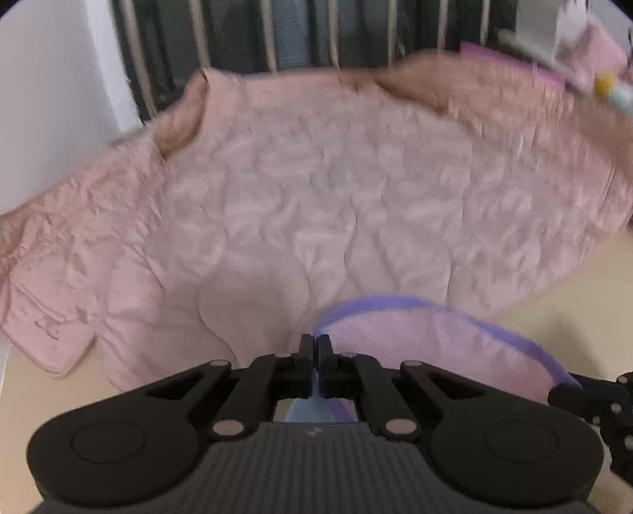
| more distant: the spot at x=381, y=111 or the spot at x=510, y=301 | the spot at x=381, y=111 |
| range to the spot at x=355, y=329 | 178 mm |
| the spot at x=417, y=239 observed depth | 230 mm |
